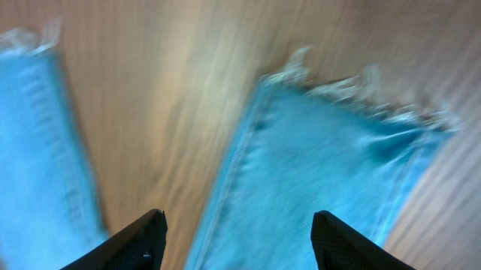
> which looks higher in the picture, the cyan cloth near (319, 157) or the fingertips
In the picture, the cyan cloth near (319, 157) appears higher than the fingertips.
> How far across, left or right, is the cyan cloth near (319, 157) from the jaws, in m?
I'd say 0.061m right.
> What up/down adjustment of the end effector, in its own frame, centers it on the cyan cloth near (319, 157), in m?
Shift 0.021m down.
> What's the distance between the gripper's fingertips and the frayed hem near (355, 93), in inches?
Around 4.7in to the frayed hem near (355, 93).
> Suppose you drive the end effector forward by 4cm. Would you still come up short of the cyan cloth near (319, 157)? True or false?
true
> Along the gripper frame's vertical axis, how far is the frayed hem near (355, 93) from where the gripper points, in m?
Move 0.029m up.
